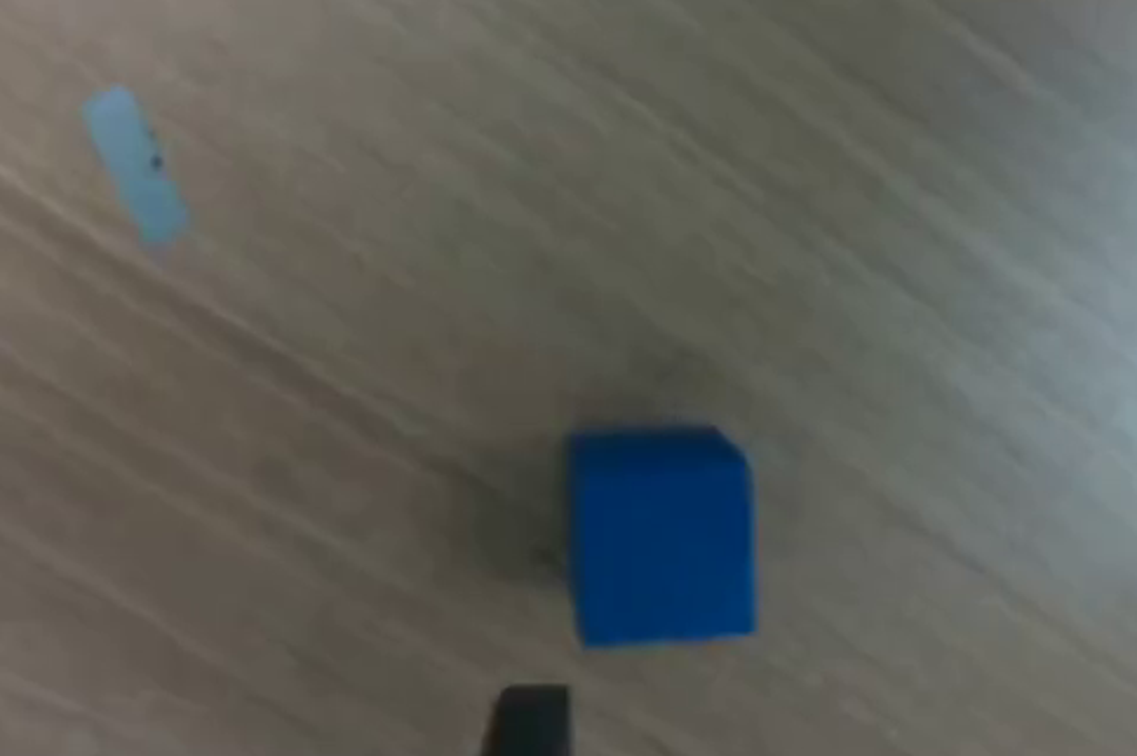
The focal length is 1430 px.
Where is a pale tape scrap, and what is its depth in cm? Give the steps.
Location: (135, 160)
Opposite edges: (100, 92), (172, 237)
Size in pixels = √((172 − 100)² + (237 − 92)²) = 162 px
Physical size ≈ 2.4 cm
Depth = focal length × physical size / size in pixels = 1430 × 2.4 / 162 = 21.2 cm
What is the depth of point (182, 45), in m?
0.22
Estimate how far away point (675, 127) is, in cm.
23.0
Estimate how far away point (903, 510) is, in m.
0.24
